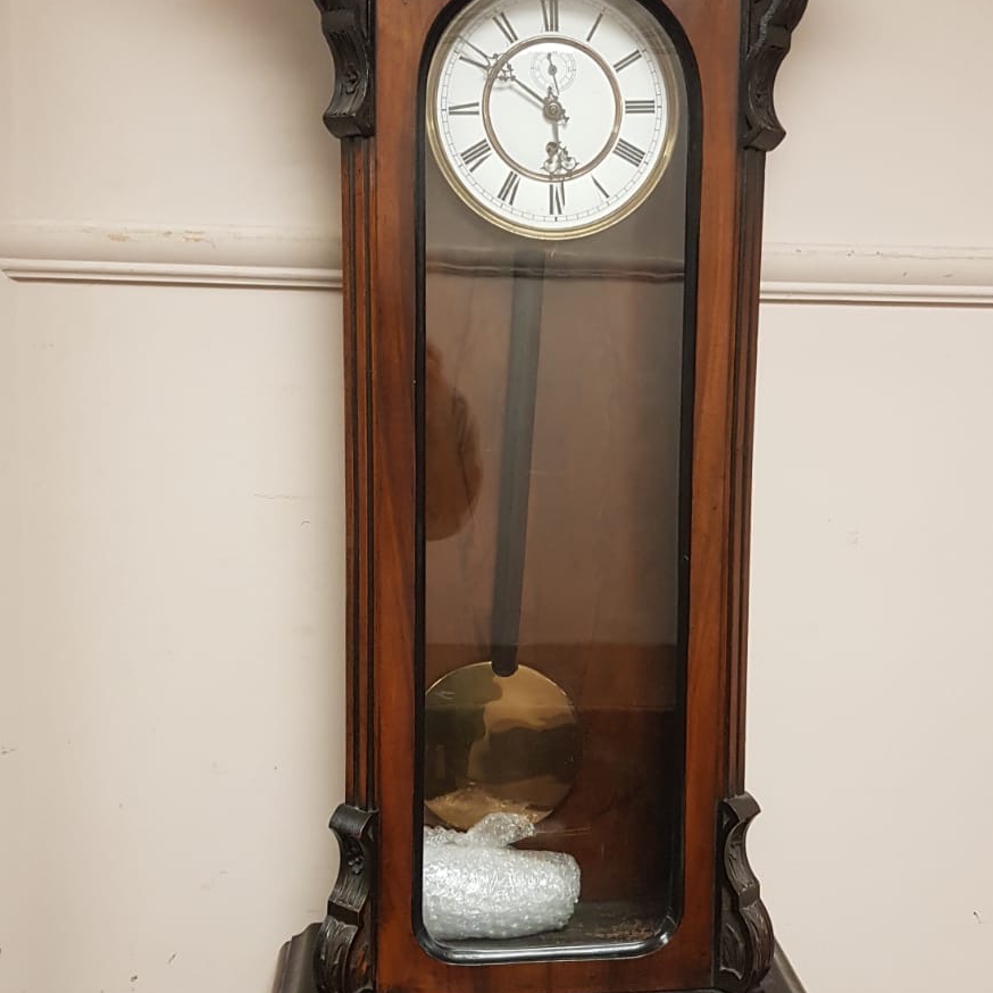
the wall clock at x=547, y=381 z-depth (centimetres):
117
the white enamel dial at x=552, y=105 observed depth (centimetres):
113
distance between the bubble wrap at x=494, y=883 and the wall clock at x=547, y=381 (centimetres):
38
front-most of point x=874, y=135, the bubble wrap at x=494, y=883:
bubble wrap at x=494, y=883
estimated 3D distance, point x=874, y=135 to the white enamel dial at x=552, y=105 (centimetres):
37
